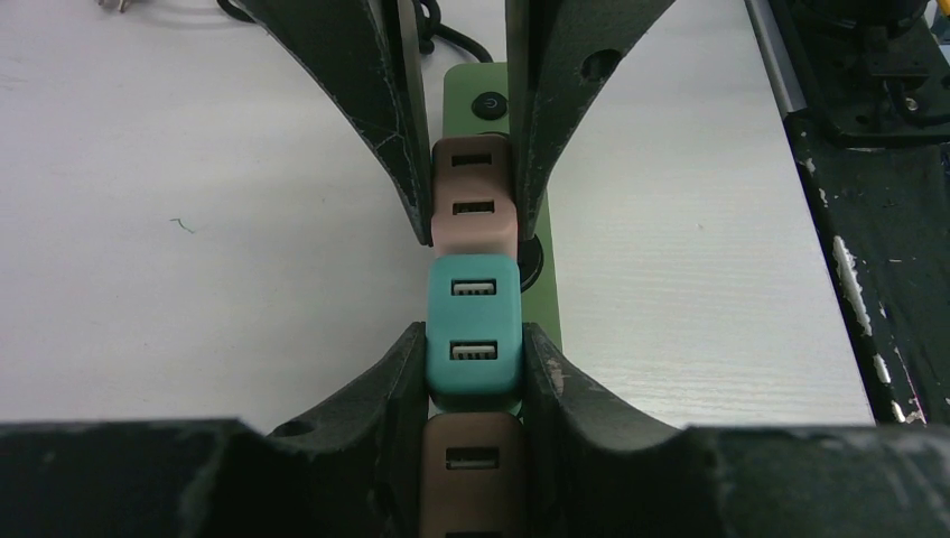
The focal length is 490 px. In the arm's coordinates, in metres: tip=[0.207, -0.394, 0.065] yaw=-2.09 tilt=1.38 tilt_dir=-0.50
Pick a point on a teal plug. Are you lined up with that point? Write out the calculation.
Teal plug: at (474, 303)
Where the gripper would land, going straight down: (476, 330)
Error right in the image ≈ 0.002 m
Error up in the image ≈ -0.003 m
Image right, in the arm's axes = (cos(yaw), sin(yaw)) = (cos(-2.09), sin(-2.09)) = (-0.496, -0.868)
Image up, in the arm's axes = (-sin(yaw), cos(yaw)) = (0.868, -0.496)
Move = error right · image right + error up · image up = 0.002 · (-0.496, -0.868) + (-0.003) · (0.868, -0.496) = (-0.004, 0.000) m
Goal = tip + move = (0.207, -0.394) + (-0.004, 0.000) = (0.203, -0.394) m
Distance to move = √((-0.004)² + 0.000²) = 0.004 m
Lined up (within 0.02 m)? 0.004 < 0.02, so yes
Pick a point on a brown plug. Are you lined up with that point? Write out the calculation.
Brown plug: at (471, 471)
Where the gripper would land, going straight down: (476, 330)
Error right in the image ≈ 0.001 m
Error up in the image ≈ -0.043 m
Image right, in the arm's axes = (cos(yaw), sin(yaw)) = (cos(-2.09), sin(-2.09)) = (-0.496, -0.868)
Image up, in the arm's axes = (-sin(yaw), cos(yaw)) = (0.868, -0.496)
Move = error right · image right + error up · image up = 0.001 · (-0.496, -0.868) + (-0.043) · (0.868, -0.496) = (-0.038, 0.020) m
Goal = tip + move = (0.207, -0.394) + (-0.038, 0.020) = (0.169, -0.374) m
Distance to move = √((-0.038)² + 0.020²) = 0.043 m
Lined up (within 0.02 m)? 0.043 ≥ 0.02, so no
